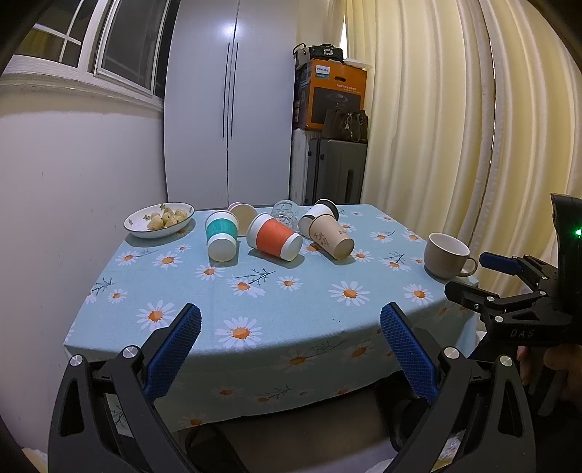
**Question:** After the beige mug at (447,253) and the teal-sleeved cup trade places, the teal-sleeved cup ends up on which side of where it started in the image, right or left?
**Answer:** right

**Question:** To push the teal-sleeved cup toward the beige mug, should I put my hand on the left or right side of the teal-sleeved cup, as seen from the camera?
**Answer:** left

